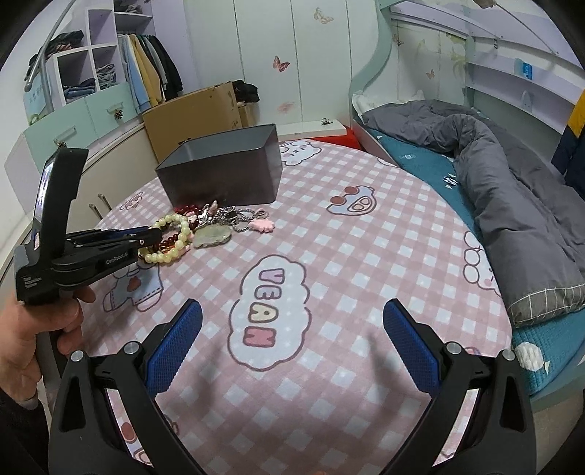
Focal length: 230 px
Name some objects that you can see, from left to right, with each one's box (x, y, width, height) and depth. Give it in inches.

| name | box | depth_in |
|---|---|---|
| cardboard box | [142, 83, 100, 80] | 34.8 |
| black hanging garment | [147, 35, 36, 65] | 44.6 |
| black box | [156, 124, 126, 84] | 8.9 |
| silver chain | [195, 205, 74, 28] | 9.4 |
| cardboard box | [238, 103, 19, 25] | 50.6 |
| pink charm | [249, 219, 26, 14] | 8.6 |

